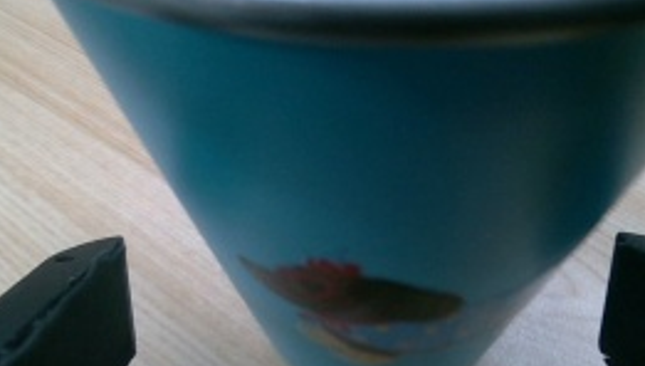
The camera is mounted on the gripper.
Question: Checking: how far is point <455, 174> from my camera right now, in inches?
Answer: approximately 1.8 inches

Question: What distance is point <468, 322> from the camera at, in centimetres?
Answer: approximately 7.7 centimetres

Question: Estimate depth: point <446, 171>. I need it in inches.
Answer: approximately 1.7 inches

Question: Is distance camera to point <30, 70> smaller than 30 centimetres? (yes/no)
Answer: yes

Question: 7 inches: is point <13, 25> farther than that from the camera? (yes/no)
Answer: yes

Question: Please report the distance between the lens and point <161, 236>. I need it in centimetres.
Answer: approximately 16.0 centimetres

